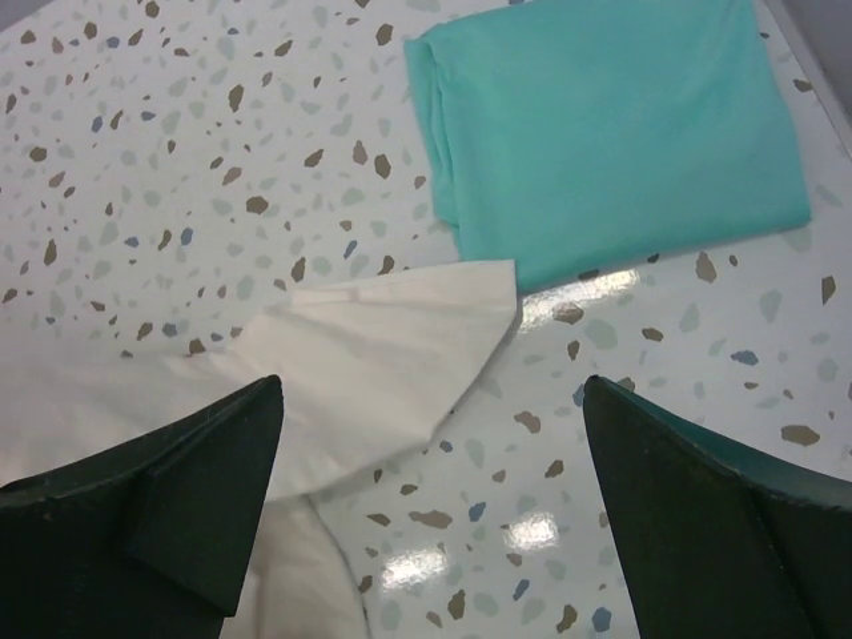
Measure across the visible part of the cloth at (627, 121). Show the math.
Actual size ≈ 22.4 cm
Edges: (432, 169), (775, 86)
Size in the image = √((775 - 432)² + (169 - 86)²) = 353 px
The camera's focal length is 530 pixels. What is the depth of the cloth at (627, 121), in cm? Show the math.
Distance = focal length · actual size / size in the image = 530 · 22.4 / 353 = 33.6 cm
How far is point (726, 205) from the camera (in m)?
0.325
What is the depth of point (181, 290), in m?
0.443
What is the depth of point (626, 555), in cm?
11.7
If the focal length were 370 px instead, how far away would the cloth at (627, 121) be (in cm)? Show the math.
Distance = focal length · actual size / size in the image = 370 · 22.4 / 353 = 23.5 cm
